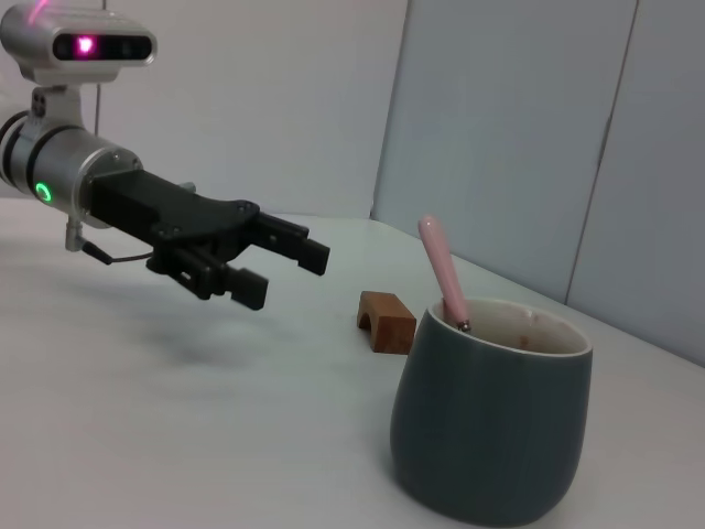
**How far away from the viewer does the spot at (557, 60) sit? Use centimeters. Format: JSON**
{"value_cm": 73.5}

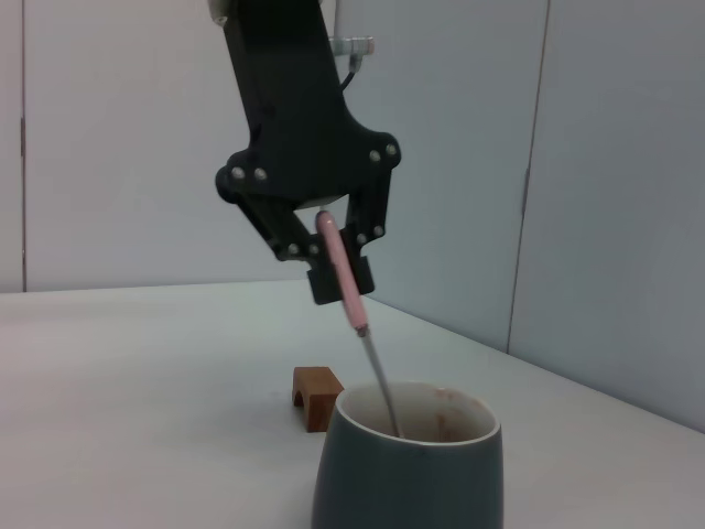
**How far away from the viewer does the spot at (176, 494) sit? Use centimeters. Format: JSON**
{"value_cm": 38.8}

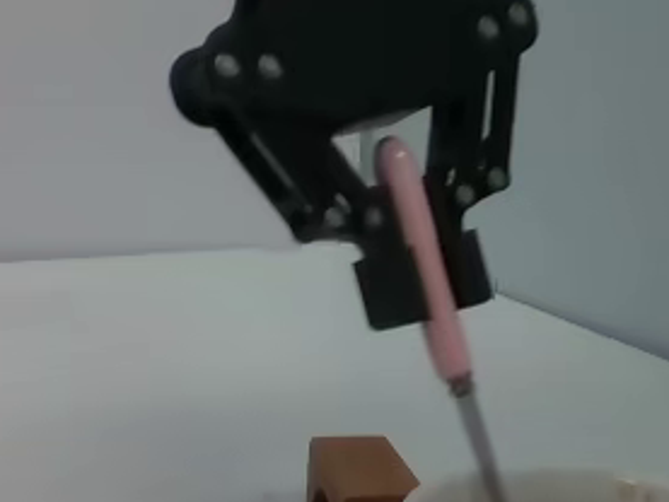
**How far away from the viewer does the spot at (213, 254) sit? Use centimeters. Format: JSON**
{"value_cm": 97.5}

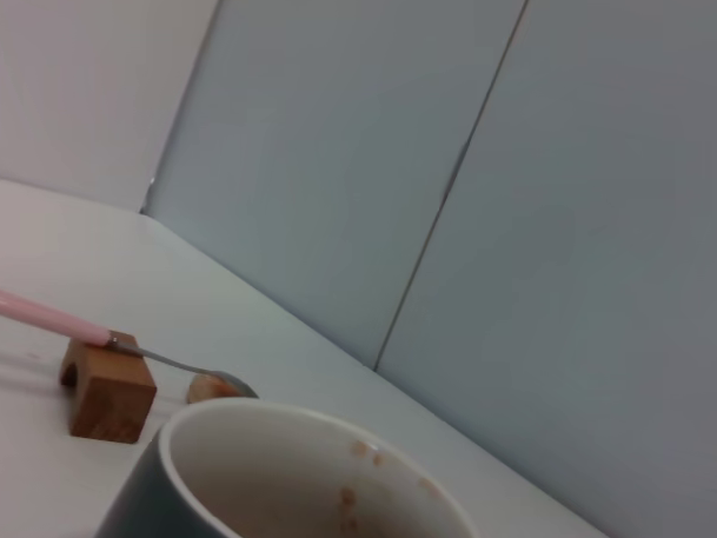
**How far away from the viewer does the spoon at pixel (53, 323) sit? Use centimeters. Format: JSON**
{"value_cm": 31.9}

